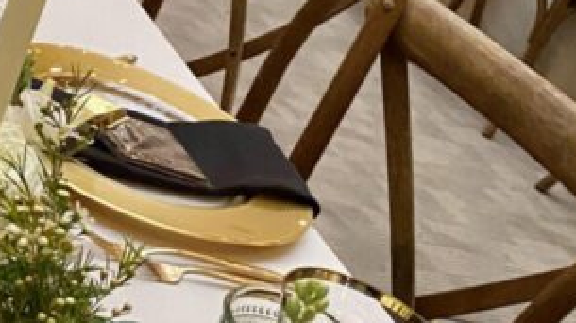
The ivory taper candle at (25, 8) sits 1.02 metres from the camera.
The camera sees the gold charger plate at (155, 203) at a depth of 1.52 metres.
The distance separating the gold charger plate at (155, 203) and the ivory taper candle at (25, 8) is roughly 0.53 metres.
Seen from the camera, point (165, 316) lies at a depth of 1.40 metres.
